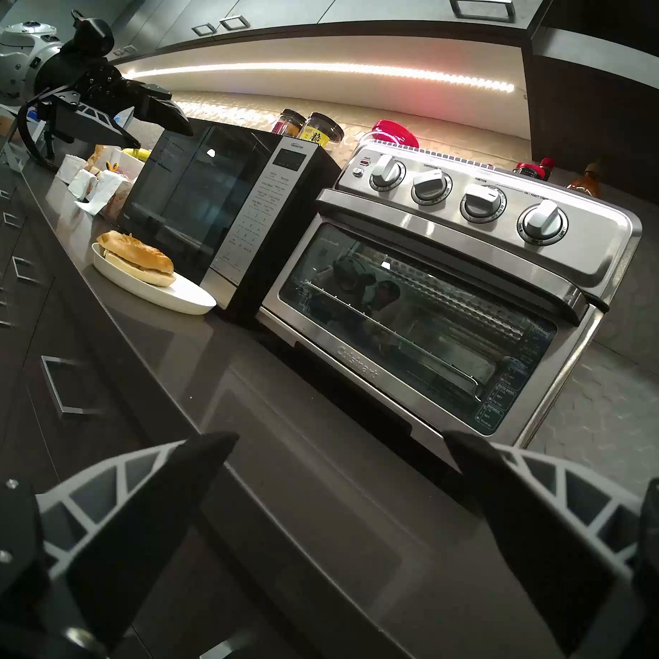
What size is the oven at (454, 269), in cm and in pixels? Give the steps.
Physical span ≈ 29.7 cm
Endpoints: (383, 403), (506, 172)
Span in the image = √((506 − 383)² + (403 − 172)²) = 262 px
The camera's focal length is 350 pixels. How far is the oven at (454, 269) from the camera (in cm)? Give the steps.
Distance = focal length × physical span ÷ span in the image = 350 × 29.7 ÷ 262 = 39.7 cm
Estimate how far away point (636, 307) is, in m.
0.582
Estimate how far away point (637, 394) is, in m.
0.559
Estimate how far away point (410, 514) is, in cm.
27.1
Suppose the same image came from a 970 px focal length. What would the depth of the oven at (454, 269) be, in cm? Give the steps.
Distance = focal length × physical span ÷ span in the image = 970 × 29.7 ÷ 262 = 110.0 cm
